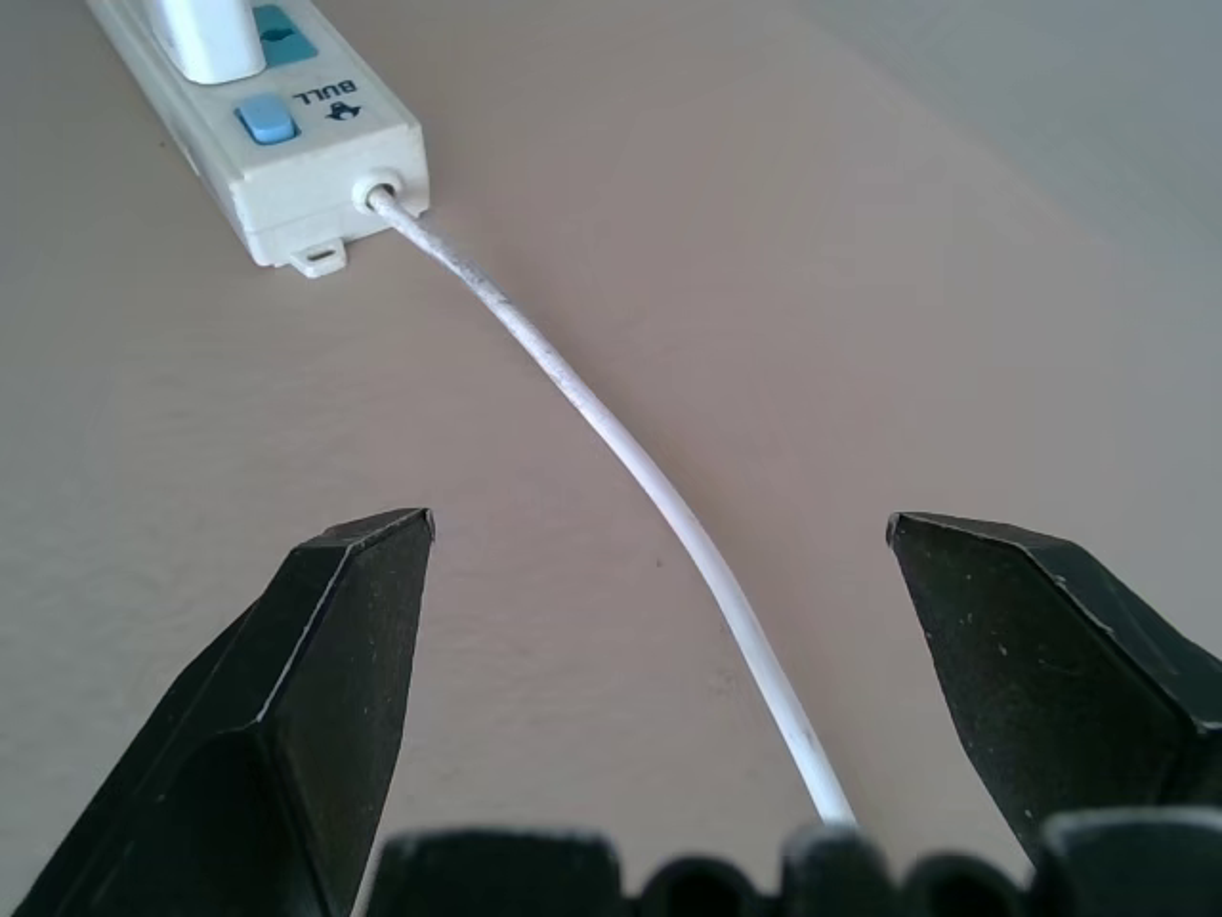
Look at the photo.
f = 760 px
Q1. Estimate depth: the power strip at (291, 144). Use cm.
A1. 22.6 cm

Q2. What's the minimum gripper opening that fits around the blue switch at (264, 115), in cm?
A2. 1.4 cm

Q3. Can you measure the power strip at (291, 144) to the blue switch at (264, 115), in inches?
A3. 0.5 in

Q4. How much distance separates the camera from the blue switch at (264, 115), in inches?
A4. 8.9 in

